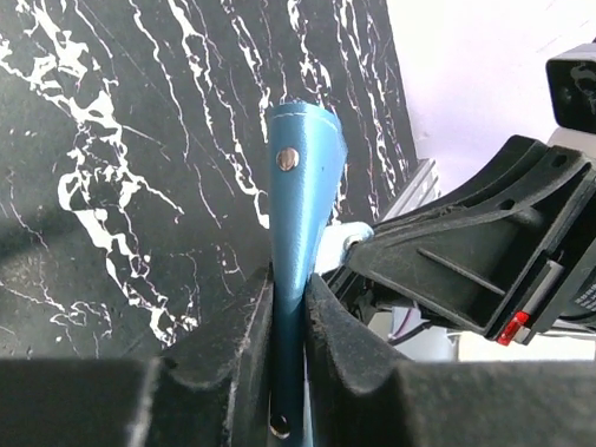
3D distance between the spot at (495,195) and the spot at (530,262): 4.0 cm
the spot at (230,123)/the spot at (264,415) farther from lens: The spot at (230,123)
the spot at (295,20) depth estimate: 44.6 cm
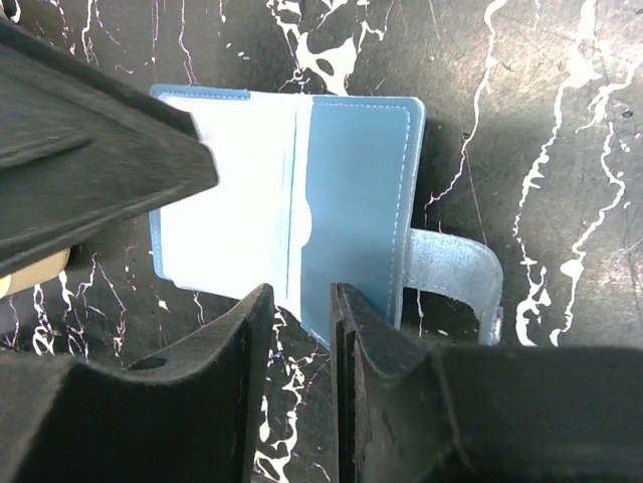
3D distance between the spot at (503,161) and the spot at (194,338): 12.5 cm
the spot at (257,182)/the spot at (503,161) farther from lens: The spot at (257,182)
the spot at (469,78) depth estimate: 14.5 cm
